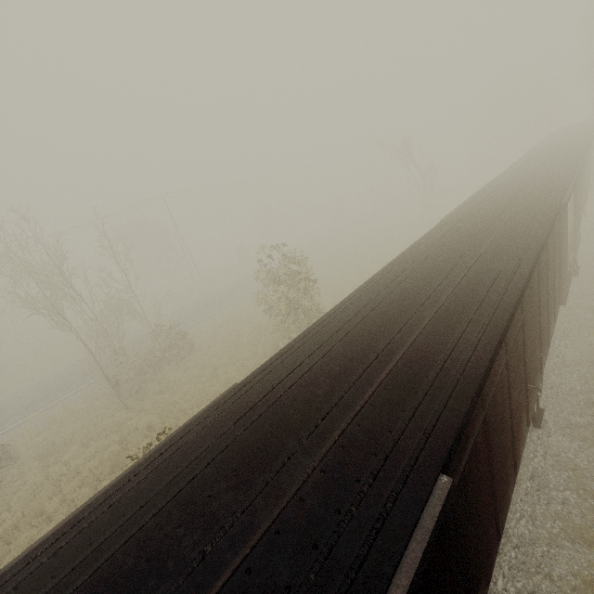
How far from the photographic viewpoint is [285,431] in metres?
3.61

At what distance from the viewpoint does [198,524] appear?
9.33 feet

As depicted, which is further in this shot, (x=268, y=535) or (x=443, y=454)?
(x=443, y=454)

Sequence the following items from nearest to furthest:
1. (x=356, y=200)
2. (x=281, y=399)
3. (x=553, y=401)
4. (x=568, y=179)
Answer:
(x=281, y=399), (x=553, y=401), (x=568, y=179), (x=356, y=200)

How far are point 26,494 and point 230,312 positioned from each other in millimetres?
15676

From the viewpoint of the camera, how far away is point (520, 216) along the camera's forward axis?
8.61 m

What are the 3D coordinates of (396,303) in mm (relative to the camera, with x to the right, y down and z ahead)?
(1943, 118, 5785)

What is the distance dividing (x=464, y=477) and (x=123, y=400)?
17.8 meters

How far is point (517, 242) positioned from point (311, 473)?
7.16 meters

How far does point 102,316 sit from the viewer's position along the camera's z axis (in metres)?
16.0

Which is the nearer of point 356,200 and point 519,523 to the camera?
point 519,523

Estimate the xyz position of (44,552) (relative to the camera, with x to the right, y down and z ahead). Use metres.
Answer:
(-2.81, 2.84, 3.30)

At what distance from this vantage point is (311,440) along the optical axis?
11.1ft

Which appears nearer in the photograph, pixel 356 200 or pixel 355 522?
pixel 355 522

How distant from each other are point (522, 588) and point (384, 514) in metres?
5.59

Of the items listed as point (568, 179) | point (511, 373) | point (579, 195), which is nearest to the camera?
point (511, 373)

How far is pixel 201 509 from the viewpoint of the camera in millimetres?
2980

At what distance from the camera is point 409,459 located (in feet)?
9.77

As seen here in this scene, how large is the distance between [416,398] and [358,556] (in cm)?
180
